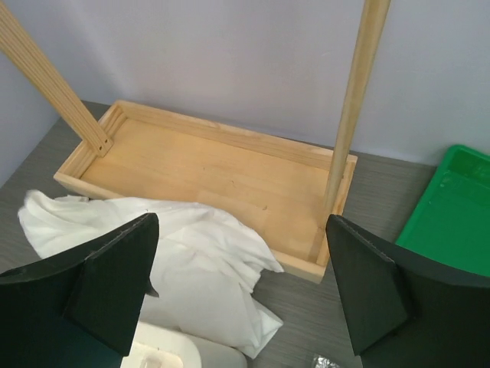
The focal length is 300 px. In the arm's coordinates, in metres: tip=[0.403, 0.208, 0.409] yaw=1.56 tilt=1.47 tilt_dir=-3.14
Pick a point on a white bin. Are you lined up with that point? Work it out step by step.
White bin: at (158, 348)
Where the gripper would land if it went straight down: (273, 330)
Error right in the picture ≈ -0.079 m
Error up in the picture ≈ -0.047 m
Picture right, in the arm's axes = (cos(yaw), sin(yaw)) = (cos(1.56), sin(1.56)) = (0.011, 1.000)
Picture up, in the arm's axes = (-sin(yaw), cos(yaw)) = (-1.000, 0.011)
Move = error right × picture right + error up × picture up = -0.079 × (0.011, 1.000) + (-0.047) × (-1.000, 0.011) = (0.046, -0.080) m
Goal = tip + move = (0.403, 0.208) + (0.046, -0.080) = (0.449, 0.128) m
Distance to move = √(0.046² + (-0.080)²) = 0.092 m
Lined up (within 0.02 m)? 0.092 ≥ 0.02, so no
